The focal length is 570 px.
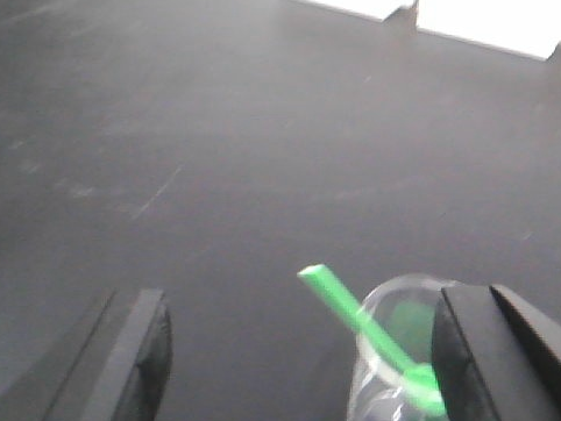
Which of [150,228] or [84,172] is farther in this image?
[84,172]

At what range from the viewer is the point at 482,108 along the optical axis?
44.8 centimetres

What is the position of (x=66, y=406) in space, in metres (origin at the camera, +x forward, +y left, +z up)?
(0.079, 0.028, -0.026)

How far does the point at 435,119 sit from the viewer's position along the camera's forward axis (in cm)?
43.3

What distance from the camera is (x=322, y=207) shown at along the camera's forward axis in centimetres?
34.3

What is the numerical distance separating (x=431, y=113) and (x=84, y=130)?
255 mm

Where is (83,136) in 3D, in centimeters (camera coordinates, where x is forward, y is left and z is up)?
(39.2, 13.2, 5.0)

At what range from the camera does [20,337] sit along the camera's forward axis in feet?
0.859

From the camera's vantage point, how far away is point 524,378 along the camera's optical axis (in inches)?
3.36

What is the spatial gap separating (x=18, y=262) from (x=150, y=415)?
8.85 inches

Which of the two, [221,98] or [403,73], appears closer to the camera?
[221,98]

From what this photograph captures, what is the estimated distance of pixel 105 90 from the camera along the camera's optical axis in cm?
44.6

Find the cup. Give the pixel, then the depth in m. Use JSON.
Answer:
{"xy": [399, 408], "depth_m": 0.226}

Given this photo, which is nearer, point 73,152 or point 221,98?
point 73,152

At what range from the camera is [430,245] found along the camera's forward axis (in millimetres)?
319

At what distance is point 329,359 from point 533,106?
11.92 inches

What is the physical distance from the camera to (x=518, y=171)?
1.241ft

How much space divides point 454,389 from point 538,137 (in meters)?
0.361
